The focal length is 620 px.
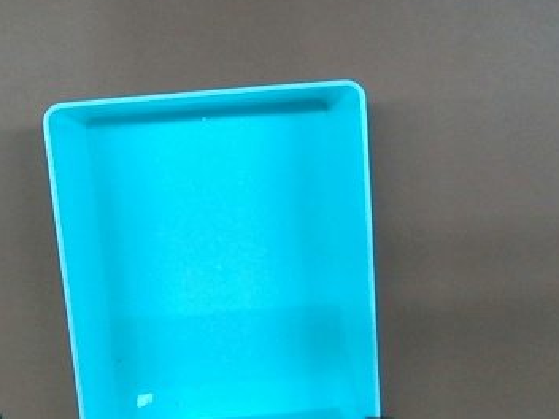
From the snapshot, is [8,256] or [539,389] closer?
[8,256]

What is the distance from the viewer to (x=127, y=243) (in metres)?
0.56

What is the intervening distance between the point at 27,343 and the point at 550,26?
0.56 metres

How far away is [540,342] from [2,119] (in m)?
0.55

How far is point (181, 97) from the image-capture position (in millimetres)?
455

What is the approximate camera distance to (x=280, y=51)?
54.9cm

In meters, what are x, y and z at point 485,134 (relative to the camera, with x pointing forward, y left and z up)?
(0.578, -0.187, 0.069)

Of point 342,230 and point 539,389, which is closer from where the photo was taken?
point 342,230

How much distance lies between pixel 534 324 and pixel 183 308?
33.5 centimetres

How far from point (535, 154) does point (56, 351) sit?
0.48 meters

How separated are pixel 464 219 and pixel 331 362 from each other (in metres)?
0.18

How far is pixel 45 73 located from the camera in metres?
0.53

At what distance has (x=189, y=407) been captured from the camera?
0.58 metres

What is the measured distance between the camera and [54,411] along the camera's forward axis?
0.57 m

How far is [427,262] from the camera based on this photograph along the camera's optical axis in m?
0.59

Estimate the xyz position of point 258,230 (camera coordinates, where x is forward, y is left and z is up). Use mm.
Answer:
(569, 21, -20)

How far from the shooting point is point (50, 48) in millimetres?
529

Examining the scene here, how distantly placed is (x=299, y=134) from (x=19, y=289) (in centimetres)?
29.7

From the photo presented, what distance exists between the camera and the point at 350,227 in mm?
513

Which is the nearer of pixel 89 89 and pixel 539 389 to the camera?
pixel 89 89

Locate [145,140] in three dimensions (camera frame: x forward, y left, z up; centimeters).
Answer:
(54.8, 12.2, 6.2)
